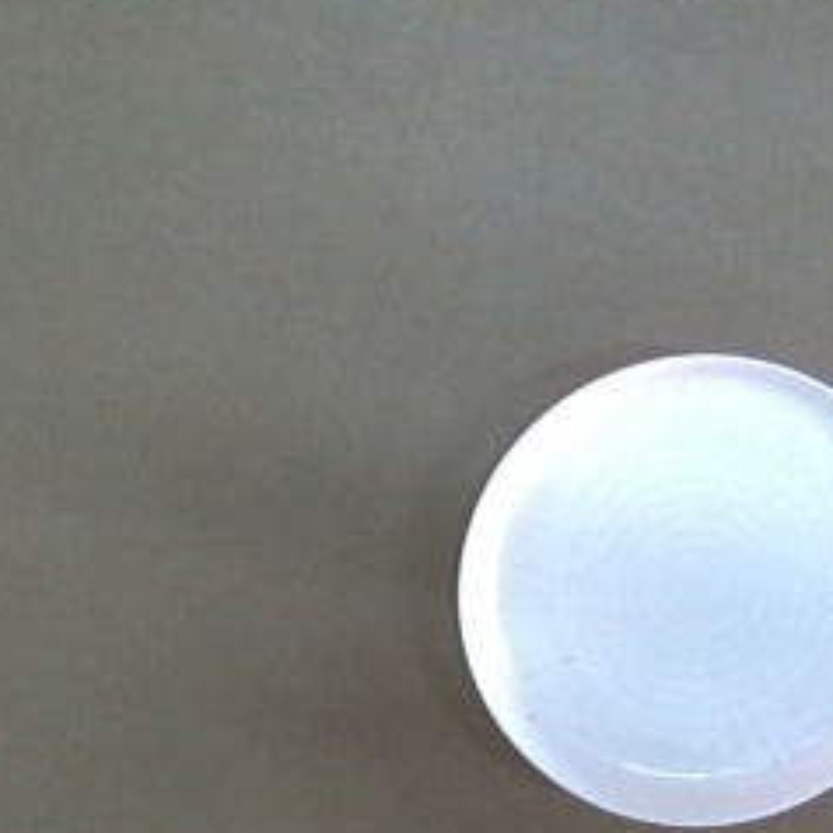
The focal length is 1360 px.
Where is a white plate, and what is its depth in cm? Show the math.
Position in the image: (701, 582)
Opposite edges: (701, 358), (701, 824)
Apparent size = 824 - 358 = 466 px
Real size: about 18.2 cm
Depth = focal length * real size / apparent size = 1360 * 18.2 / 466 = 53.1 cm
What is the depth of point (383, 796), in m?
0.542
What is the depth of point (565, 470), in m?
0.522
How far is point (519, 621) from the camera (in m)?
0.529
